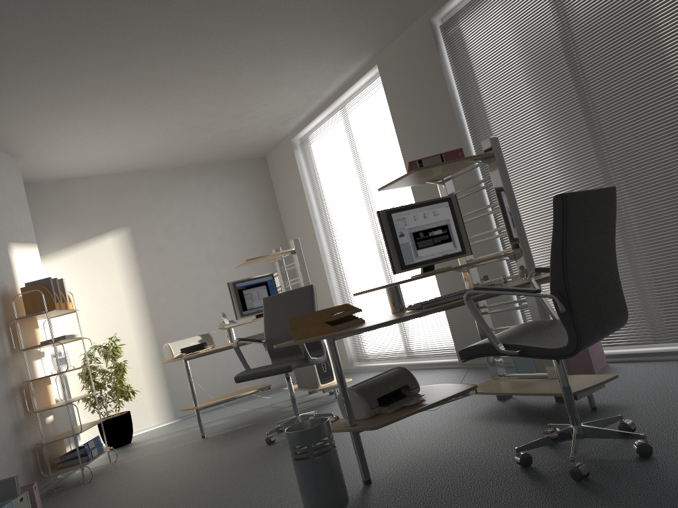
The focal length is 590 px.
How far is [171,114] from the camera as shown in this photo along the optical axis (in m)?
5.60

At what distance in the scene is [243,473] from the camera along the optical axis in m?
3.59

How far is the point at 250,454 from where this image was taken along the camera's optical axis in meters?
4.04

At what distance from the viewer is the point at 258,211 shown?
774 centimetres

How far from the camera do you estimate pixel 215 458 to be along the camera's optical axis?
4230mm

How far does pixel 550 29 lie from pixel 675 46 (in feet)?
2.89

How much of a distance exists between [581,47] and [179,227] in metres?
4.99

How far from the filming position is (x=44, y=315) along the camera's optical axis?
4.85 meters

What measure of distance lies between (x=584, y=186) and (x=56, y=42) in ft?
12.0

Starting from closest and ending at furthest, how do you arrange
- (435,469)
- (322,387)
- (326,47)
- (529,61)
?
(435,469) < (529,61) < (326,47) < (322,387)

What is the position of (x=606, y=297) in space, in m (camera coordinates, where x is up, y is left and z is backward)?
(-0.17, -1.07, -2.35)

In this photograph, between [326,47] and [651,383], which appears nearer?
[651,383]

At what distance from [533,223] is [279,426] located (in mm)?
2416

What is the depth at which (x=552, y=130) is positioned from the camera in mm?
4117

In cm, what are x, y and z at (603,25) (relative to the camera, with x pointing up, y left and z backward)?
(143, -165, -367)

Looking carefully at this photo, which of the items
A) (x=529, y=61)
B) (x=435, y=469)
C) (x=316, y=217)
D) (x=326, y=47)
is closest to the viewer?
(x=435, y=469)

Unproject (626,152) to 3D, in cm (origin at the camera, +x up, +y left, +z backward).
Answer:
(64, -181, -368)

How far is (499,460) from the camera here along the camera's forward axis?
104 inches

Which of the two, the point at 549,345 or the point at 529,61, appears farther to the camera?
the point at 529,61

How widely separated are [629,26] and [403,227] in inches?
72.4

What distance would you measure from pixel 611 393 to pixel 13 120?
16.0 ft

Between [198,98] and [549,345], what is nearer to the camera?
[549,345]

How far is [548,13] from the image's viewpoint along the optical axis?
3977mm
